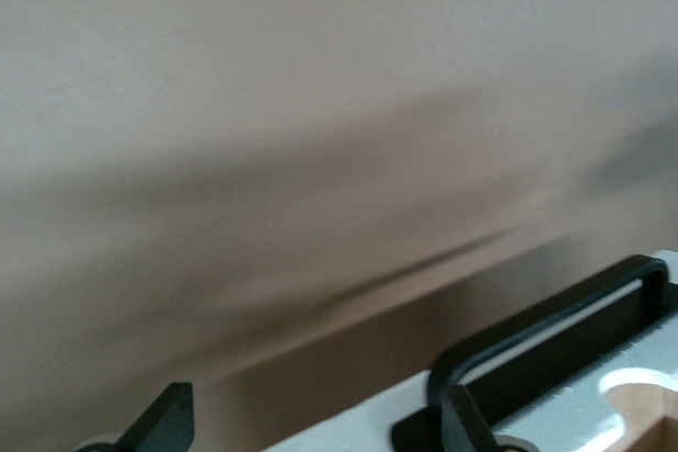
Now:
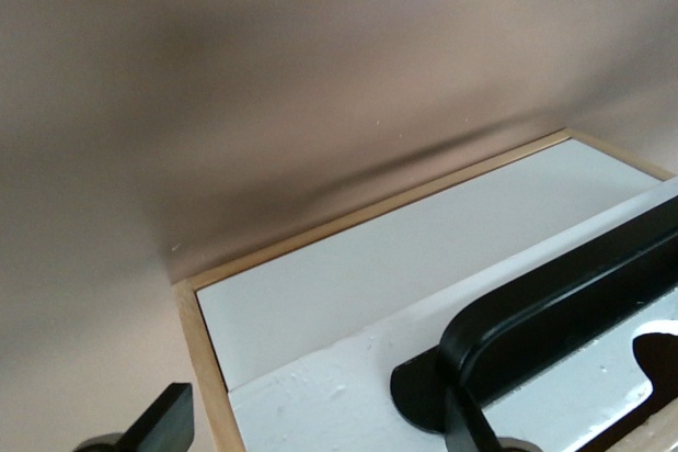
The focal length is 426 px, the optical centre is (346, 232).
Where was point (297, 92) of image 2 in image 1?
[328, 334]
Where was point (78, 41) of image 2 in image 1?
[191, 323]
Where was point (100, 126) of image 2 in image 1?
[194, 374]
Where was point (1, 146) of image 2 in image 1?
[131, 394]
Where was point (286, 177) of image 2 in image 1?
[320, 395]
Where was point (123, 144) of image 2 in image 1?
[207, 384]
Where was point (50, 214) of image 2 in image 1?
hidden
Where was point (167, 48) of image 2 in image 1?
[243, 319]
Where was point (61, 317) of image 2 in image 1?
out of view
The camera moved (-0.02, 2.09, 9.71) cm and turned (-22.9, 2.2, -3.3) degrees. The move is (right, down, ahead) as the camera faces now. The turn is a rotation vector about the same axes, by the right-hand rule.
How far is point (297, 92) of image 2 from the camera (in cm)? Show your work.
Same point in image 1: (328, 334)
Lens distortion: small
Without the rotation = (328, 334) rotated by (22.9, -2.2, 3.3) degrees = (311, 160)
Shift in y = 160 − 92 = 68 px
Pixels from centre = 160 − 232 = -72 px
Depth = (focal length × move down − pixels from centre × move ahead) / shift = (426 × 2.09 − (-72) × 9.71) / 68 = (890.34 − (-699.12)) / 68 = 1589.46 / 68 = 23.4 cm
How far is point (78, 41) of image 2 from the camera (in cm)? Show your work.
Same point in image 1: (191, 323)
Lens distortion: small
Without the rotation = (191, 323) rotated by (22.9, -2.2, 3.3) degrees = (172, 141)
Shift in y = 141 − 41 = 100 px
Pixels from centre = 141 − 232 = -91 px
Depth = (focal length × move down − pixels from centre × move ahead) / shift = (426 × 2.09 − (-91) × 9.71) / 100 = (890.34 − (-883.61)) / 100 = 1773.95 / 100 = 17.7 cm
